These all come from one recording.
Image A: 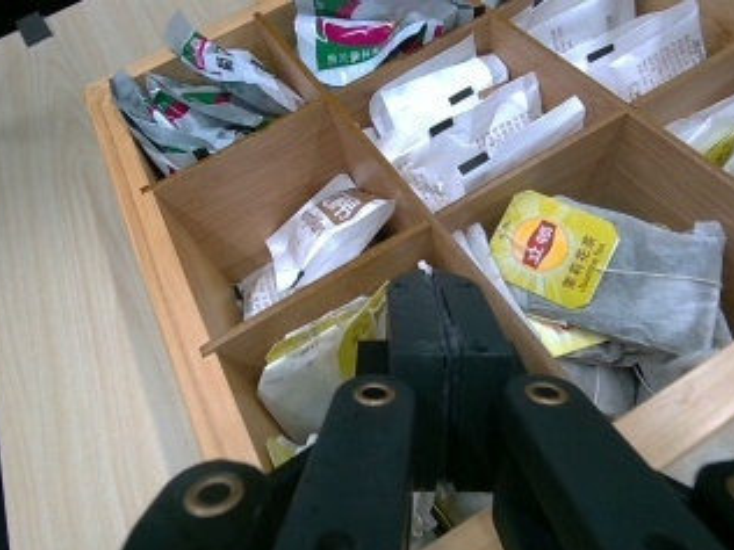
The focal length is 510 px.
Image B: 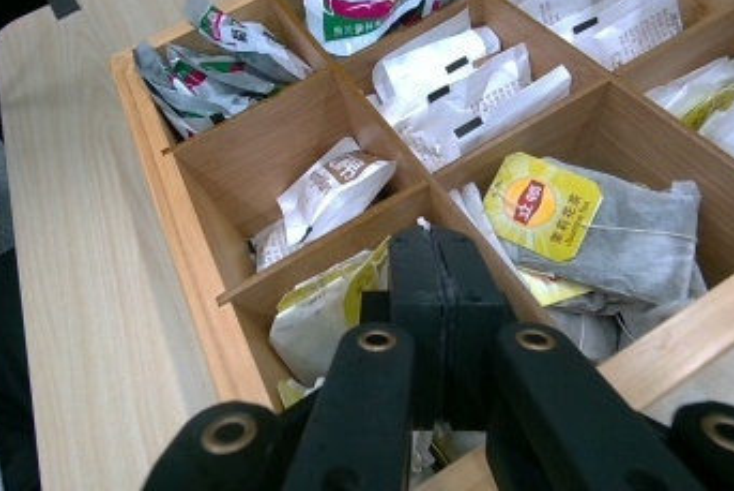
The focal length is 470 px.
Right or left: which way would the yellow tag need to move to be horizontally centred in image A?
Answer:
left
